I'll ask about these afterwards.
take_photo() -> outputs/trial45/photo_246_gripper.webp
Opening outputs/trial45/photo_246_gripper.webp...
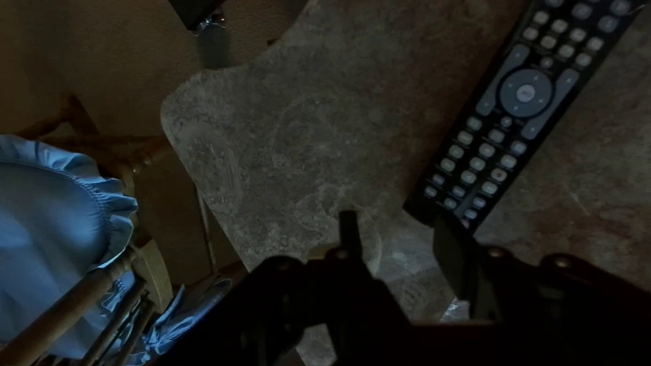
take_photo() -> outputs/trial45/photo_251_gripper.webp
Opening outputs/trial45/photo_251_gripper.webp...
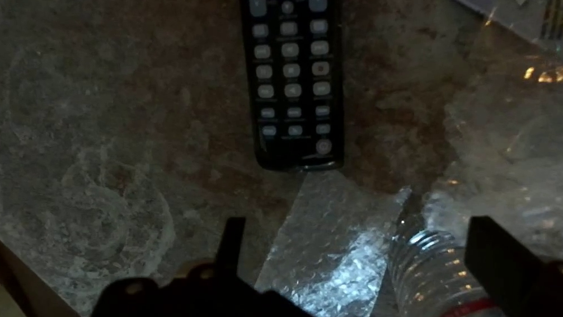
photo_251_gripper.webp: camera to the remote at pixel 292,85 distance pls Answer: It's about 0.195 m away.
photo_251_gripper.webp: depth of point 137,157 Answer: Somewhere near 0.255 m.
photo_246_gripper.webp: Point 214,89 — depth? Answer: It's roughly 0.288 m from the lens.
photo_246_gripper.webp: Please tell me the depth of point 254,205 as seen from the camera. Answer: Looks like 0.314 m.
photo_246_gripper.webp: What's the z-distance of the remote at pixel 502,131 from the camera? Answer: Looks like 0.220 m.
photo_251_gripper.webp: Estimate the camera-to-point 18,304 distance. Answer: I'd estimate 0.578 m.
